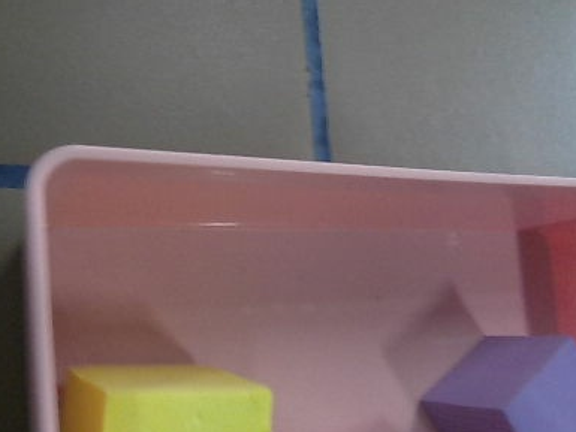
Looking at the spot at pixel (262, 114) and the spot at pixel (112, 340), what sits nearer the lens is the spot at pixel (112, 340).
